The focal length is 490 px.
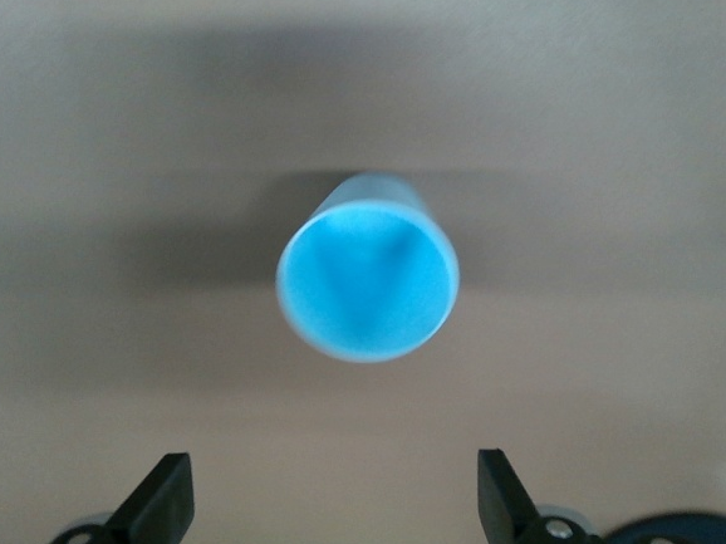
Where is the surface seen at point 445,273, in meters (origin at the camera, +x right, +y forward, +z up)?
(0.039, 0.231, -0.001)

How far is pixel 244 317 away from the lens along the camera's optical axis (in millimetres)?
320

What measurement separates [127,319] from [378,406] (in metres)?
0.183

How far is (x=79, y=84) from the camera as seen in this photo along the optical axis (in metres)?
0.261

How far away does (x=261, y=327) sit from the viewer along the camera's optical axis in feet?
1.061

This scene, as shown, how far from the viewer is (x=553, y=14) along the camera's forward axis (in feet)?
0.767

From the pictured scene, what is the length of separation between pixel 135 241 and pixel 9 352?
0.463 ft

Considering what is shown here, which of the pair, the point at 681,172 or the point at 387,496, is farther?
the point at 387,496

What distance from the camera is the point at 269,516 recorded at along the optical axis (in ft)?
1.342

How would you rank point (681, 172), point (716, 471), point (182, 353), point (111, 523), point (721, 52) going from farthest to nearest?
1. point (716, 471)
2. point (182, 353)
3. point (681, 172)
4. point (721, 52)
5. point (111, 523)

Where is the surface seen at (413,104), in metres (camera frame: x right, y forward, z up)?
(0.027, 0.256, 0.088)

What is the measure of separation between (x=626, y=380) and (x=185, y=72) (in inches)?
13.15

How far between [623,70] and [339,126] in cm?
14.7

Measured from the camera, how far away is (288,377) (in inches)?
13.43

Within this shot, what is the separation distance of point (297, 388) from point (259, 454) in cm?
7.5

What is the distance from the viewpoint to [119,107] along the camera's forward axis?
265 millimetres

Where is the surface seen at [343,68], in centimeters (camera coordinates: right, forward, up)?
(-1.0, 25.0, 10.4)

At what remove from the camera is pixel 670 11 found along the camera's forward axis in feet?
0.756

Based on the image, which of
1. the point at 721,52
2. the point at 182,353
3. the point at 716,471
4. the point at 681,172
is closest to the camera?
the point at 721,52

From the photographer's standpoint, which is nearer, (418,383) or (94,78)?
(94,78)

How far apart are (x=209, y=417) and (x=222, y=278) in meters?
0.121

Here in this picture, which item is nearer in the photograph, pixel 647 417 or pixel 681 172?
pixel 681 172

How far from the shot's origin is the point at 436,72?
0.249 m
